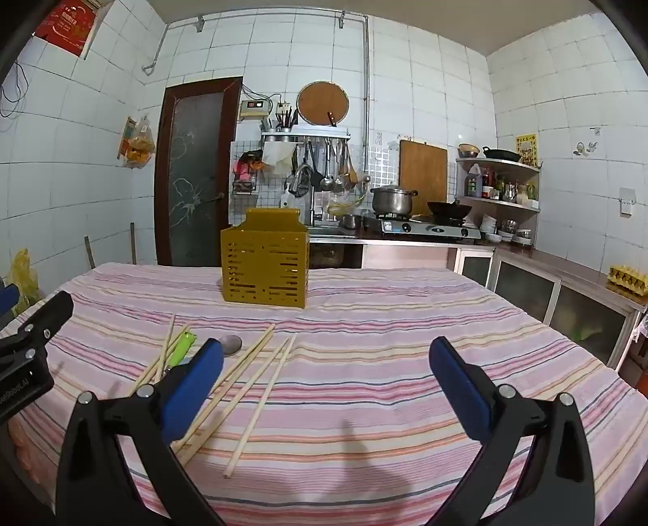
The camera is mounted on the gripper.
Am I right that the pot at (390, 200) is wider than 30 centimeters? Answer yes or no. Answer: no
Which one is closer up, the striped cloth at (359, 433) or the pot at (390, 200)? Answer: the striped cloth
